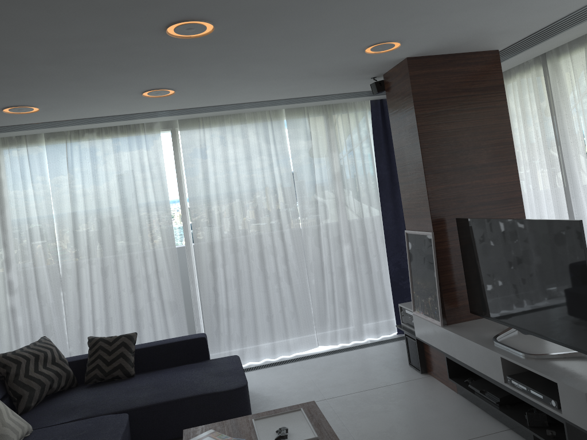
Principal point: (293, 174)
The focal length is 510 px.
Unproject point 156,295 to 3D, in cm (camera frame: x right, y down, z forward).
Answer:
(-137, 121, 507)

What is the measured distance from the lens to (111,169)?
16.7 feet

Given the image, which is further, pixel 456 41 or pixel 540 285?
pixel 456 41

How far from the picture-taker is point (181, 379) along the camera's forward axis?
394 cm

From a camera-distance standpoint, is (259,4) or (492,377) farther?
(492,377)

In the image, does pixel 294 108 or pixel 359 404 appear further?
pixel 294 108

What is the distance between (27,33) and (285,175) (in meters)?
3.24

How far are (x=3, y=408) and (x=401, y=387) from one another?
2805 millimetres

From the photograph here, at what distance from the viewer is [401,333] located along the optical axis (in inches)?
213

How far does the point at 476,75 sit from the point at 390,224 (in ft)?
6.76

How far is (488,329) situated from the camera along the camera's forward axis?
3544 millimetres

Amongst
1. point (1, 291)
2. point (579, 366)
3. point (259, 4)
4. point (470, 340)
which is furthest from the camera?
point (1, 291)

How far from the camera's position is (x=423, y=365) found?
4.24m

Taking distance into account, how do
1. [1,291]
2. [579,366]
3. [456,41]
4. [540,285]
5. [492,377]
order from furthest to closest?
[1,291], [456,41], [492,377], [540,285], [579,366]

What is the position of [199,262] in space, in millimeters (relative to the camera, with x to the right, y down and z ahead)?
(-949, 884, 5095)

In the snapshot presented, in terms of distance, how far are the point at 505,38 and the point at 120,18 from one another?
273 cm

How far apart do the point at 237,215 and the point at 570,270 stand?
3284 mm

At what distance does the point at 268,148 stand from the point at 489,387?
300 cm

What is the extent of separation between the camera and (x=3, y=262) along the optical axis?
4.83 metres

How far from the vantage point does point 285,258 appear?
524 centimetres

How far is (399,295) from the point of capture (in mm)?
5475

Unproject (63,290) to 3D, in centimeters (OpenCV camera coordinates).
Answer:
(-221, 112, 488)

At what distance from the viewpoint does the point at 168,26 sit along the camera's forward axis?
2.57 metres
